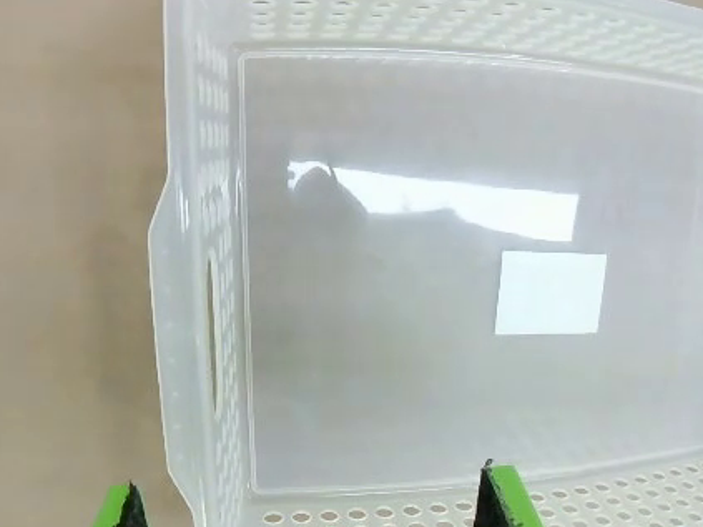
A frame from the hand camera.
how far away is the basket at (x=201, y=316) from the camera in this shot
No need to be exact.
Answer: 16 centimetres
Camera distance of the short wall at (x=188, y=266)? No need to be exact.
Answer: 15 centimetres
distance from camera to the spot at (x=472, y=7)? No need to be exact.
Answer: 17 centimetres
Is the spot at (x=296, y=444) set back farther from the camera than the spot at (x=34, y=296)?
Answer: Yes
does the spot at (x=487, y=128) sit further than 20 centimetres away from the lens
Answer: Yes
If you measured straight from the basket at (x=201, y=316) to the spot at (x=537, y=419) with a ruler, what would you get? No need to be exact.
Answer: 18 centimetres
